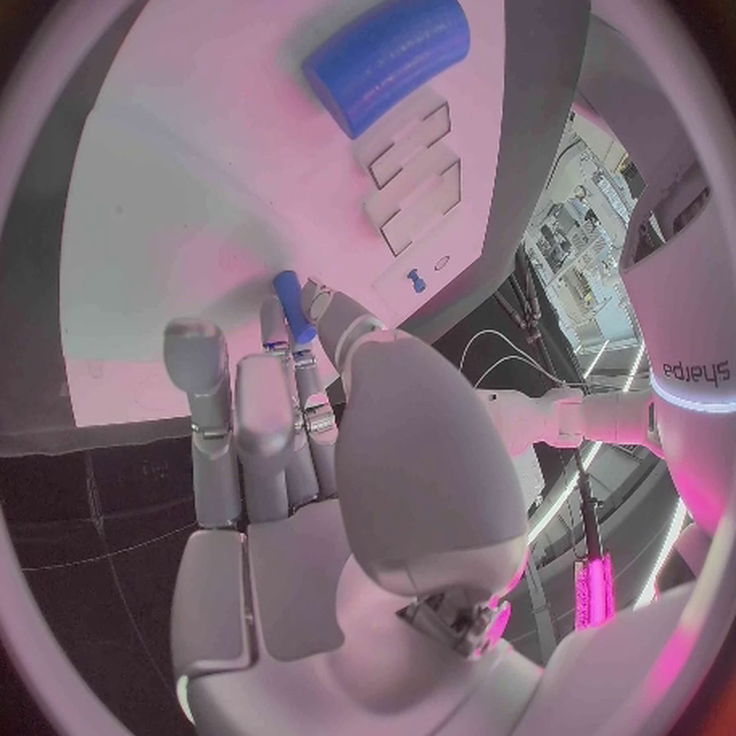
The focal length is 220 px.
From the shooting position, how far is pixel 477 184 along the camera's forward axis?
0.165m

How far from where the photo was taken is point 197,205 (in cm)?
7.1

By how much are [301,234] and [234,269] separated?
4.6 cm

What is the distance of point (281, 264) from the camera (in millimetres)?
133

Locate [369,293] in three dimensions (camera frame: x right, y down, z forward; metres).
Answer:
(0.002, -0.064, 0.227)

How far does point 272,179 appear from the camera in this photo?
0.086 meters

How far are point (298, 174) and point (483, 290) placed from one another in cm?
60.1

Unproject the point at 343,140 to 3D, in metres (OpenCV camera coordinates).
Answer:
(-0.012, -0.094, 0.088)

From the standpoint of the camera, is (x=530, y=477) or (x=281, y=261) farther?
(x=530, y=477)

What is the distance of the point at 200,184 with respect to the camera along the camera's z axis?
65 millimetres

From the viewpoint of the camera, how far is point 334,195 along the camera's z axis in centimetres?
11.4

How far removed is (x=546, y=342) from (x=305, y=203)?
1.630m

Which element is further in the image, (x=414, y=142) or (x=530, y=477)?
(x=530, y=477)

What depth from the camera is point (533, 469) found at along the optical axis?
95.6 cm

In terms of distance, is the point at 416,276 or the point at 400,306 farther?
the point at 400,306

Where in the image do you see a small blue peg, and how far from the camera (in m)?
(293, 310), 0.125 m

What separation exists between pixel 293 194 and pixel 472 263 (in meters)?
0.323

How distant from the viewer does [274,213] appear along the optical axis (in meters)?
0.101
